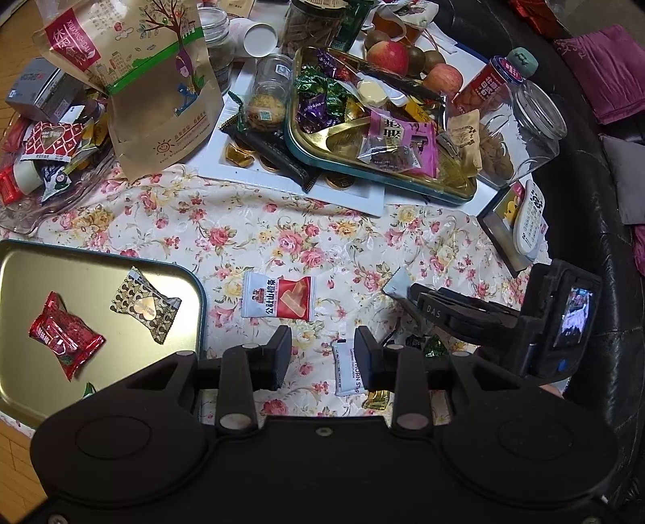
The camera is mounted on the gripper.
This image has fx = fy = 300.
Would you say the teal-rimmed gold tray near column 294, row 133 sits under 61 cm away from the camera?
Yes

Checking: how far is the white stick packet near column 346, row 369 from my camera right now? (in centimeters) Just the number.
31.1

What distance separates the red-and-white hawthorn packet near column 278, row 296 from the teal-rimmed gold tray near column 294, row 133? (in centimeters) Just the number.
17.7

From where this photo was taken, how far away is the kraft paper bag near column 157, row 93? (in centimeters) Just the number.
23.8

Which is the closer of the two, the red-and-white hawthorn packet near column 278, row 296 or the spot at pixel column 557, row 336?
spot at pixel column 557, row 336

